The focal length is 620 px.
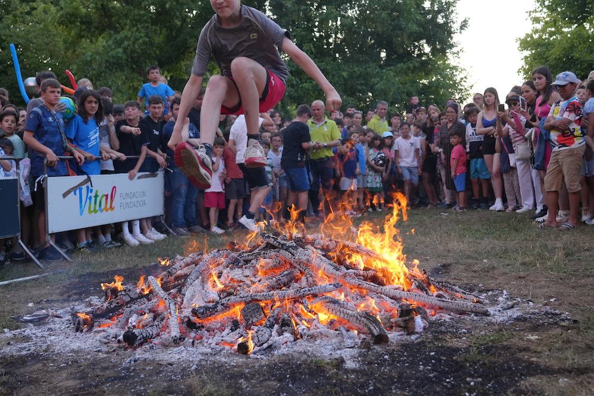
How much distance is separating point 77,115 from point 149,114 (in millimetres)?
1814

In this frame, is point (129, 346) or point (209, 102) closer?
point (129, 346)

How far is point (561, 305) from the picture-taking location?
16.3 feet

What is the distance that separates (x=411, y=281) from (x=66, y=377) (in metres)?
2.80

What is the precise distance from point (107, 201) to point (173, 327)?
5.57 meters

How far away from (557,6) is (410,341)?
32.2m

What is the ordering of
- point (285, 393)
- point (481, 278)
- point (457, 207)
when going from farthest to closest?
point (457, 207)
point (481, 278)
point (285, 393)

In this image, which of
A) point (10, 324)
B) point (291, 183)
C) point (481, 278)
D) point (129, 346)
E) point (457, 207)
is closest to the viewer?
point (129, 346)

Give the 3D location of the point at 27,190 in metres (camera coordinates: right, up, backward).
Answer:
(-3.70, 0.10, -8.38)

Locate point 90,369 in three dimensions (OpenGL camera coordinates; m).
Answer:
(-1.30, -1.07, -3.88)

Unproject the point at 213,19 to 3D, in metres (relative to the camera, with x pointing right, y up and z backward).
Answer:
(-0.71, 1.53, -5.20)

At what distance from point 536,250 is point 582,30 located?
31.4 m

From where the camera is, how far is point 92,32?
2700cm

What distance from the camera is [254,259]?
5402mm

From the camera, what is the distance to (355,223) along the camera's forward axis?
1213 centimetres

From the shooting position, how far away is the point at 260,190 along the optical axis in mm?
11059

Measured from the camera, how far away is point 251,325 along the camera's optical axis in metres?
4.40

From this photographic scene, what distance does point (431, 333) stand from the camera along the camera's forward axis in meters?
4.31

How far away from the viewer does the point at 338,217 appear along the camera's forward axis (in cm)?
1269

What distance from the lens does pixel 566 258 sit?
7.02 m

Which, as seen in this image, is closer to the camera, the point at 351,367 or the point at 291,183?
the point at 351,367

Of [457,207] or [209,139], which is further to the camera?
[457,207]

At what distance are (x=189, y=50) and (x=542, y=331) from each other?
25666mm
